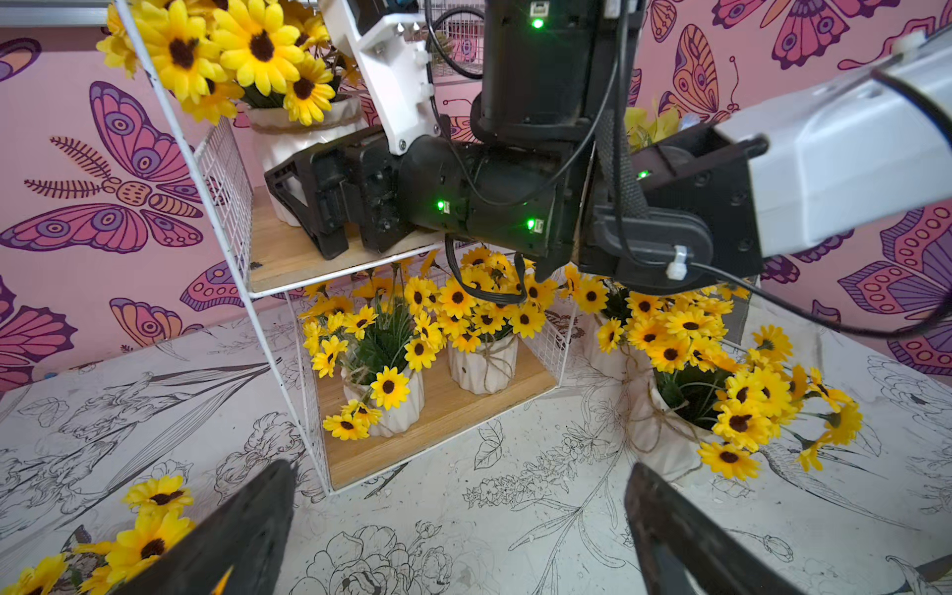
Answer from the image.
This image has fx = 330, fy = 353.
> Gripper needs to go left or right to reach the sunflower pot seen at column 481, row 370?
right
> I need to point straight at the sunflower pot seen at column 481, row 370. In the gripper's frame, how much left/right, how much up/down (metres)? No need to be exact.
right by 0.03 m, down by 0.18 m
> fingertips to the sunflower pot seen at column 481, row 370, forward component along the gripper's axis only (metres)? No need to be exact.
0.26 m
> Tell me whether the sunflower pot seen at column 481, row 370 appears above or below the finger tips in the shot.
above
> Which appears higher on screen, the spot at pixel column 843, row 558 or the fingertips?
the fingertips
